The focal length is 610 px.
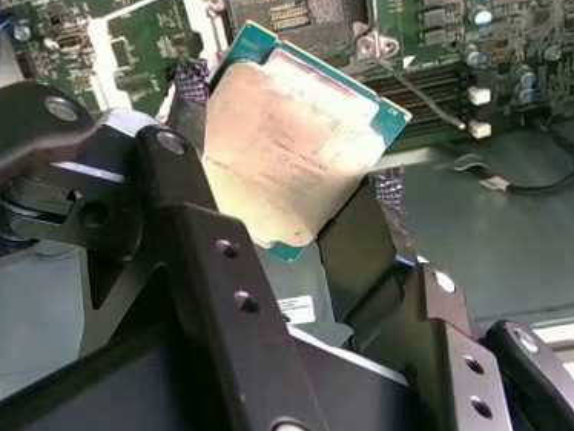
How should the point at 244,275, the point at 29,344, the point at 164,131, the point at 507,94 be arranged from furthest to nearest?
the point at 507,94 → the point at 29,344 → the point at 164,131 → the point at 244,275

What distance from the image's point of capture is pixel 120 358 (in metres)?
0.07

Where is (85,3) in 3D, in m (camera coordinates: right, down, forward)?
(-0.100, -0.105, 0.290)

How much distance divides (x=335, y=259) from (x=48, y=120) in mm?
80

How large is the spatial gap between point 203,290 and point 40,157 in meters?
0.04

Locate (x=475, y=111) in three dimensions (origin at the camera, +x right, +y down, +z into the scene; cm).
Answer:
(9.7, -5.4, 32.3)

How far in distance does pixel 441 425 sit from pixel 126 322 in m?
0.05

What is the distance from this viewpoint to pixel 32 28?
296mm

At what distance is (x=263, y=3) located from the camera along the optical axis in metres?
0.29

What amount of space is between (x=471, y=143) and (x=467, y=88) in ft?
0.13

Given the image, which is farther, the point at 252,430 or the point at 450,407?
the point at 450,407

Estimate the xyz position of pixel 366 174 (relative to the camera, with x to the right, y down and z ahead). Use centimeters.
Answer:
(1.9, -1.0, 15.1)

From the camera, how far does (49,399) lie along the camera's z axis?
60 millimetres

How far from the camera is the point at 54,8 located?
29.0 centimetres

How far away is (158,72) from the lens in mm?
314

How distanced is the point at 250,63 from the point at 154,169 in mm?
44

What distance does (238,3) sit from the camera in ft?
0.96

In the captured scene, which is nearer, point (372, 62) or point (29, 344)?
point (29, 344)

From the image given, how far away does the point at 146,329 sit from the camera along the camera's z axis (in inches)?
3.00

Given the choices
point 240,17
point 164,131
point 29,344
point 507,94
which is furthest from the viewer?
point 507,94

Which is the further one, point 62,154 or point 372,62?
point 372,62

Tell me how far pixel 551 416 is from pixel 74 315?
23.3 cm

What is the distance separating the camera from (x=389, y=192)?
0.15 metres
